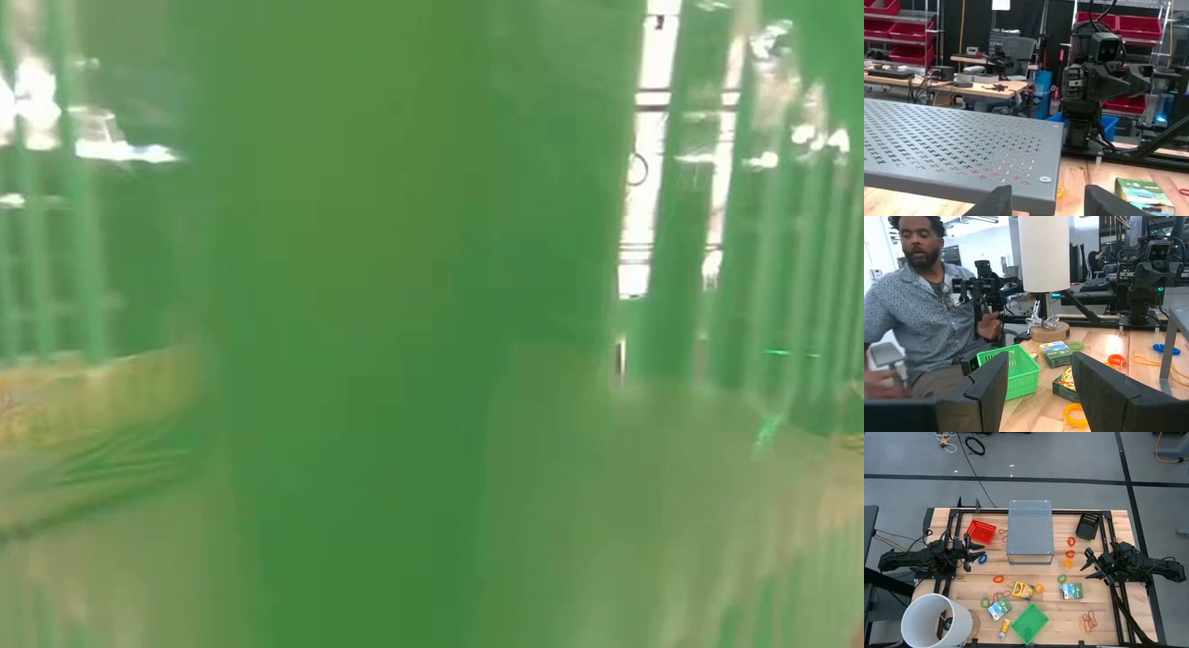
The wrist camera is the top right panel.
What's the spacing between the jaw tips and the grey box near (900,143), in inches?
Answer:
That's about 8.6 in.
